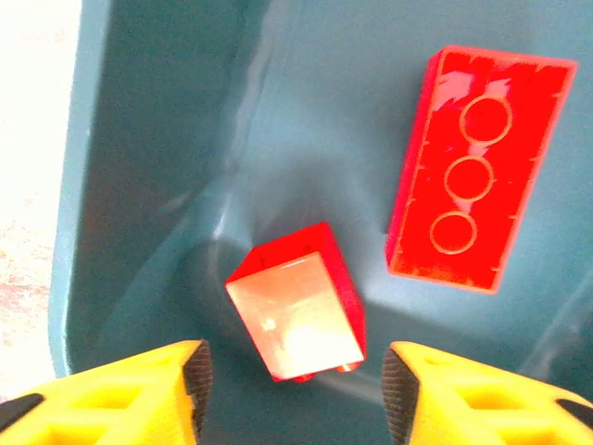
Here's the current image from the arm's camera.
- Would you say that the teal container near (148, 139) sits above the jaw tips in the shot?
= yes
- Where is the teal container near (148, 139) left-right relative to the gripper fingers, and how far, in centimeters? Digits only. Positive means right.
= -4
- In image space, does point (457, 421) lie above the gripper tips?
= no
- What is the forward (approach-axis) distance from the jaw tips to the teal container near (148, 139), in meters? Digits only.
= 0.02
